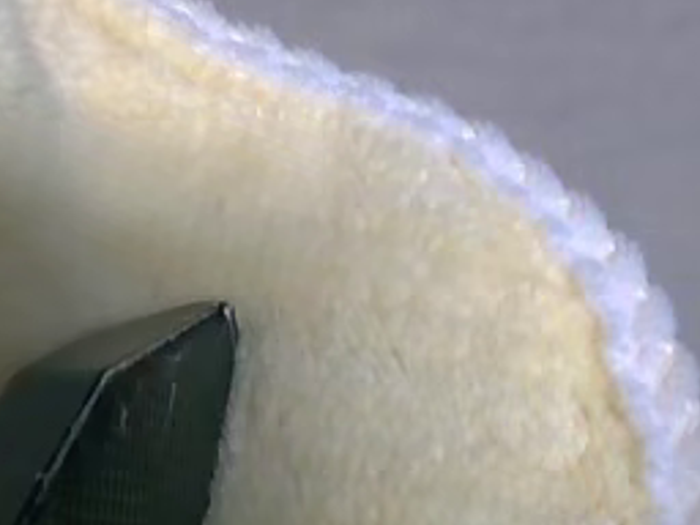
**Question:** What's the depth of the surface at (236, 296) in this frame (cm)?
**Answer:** 10.3 cm

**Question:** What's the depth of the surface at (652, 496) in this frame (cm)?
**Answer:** 9.2 cm

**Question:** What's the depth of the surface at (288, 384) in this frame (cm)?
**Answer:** 9.9 cm

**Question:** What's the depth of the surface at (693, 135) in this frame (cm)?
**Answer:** 12.3 cm

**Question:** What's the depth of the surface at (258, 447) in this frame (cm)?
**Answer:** 9.7 cm

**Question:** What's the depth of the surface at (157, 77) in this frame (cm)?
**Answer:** 10.9 cm

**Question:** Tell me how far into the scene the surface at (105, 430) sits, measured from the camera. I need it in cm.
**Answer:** 7.6 cm

